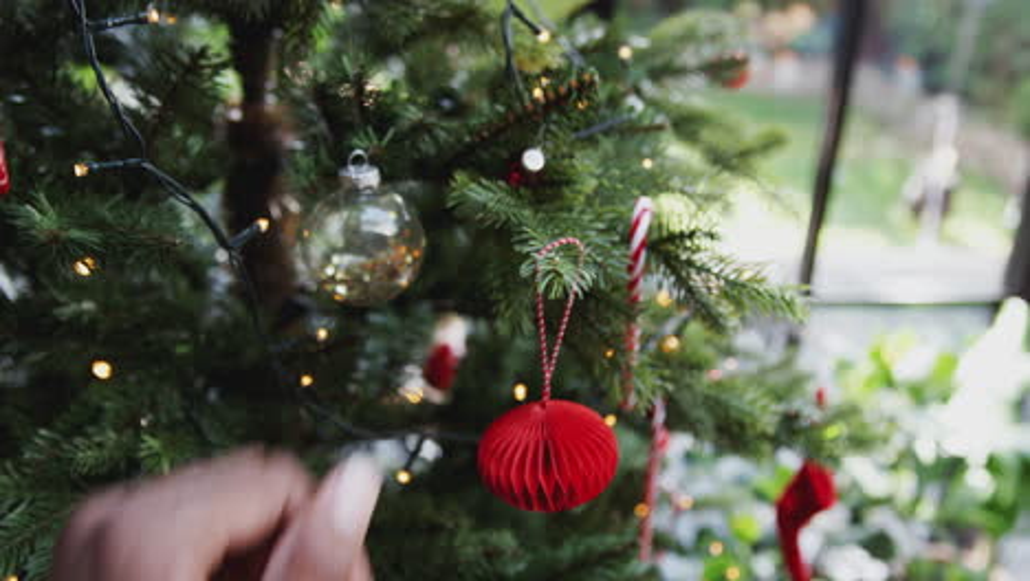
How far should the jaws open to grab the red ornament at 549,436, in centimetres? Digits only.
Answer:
6.6
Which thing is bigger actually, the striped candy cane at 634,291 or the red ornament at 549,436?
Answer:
red ornament
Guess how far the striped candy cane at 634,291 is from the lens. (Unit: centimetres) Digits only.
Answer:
49.3
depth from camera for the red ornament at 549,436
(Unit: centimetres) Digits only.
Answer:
44.5
